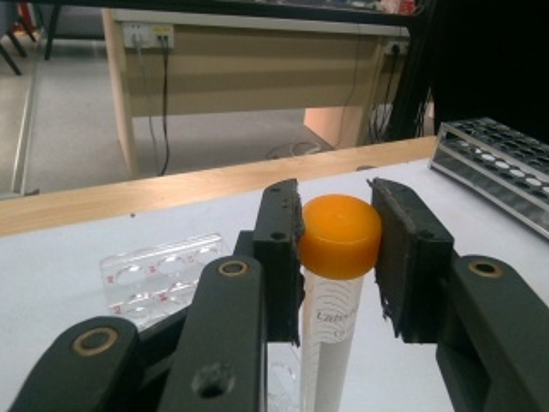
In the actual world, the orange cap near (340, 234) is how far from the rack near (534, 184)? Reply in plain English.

Close to 0.47 m.

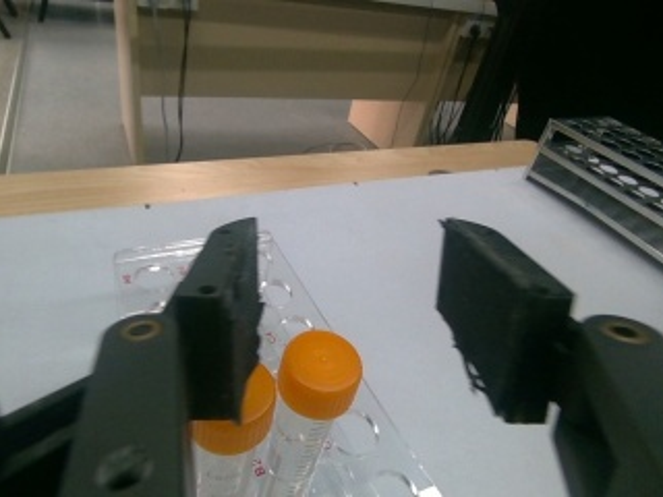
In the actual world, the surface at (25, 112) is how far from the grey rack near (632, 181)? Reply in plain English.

Close to 2.19 m.

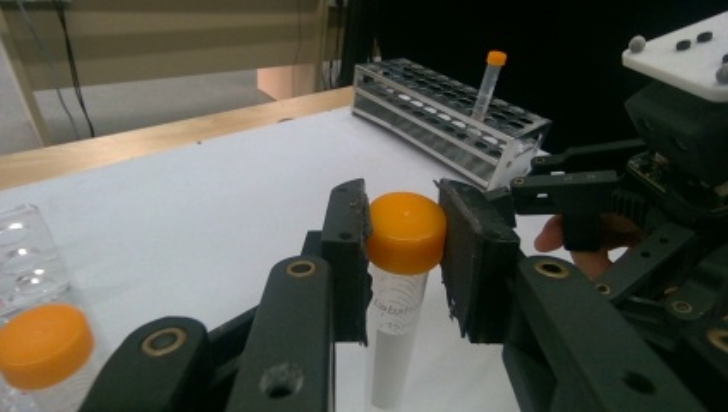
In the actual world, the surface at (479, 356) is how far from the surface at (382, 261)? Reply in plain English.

Close to 0.20 m.

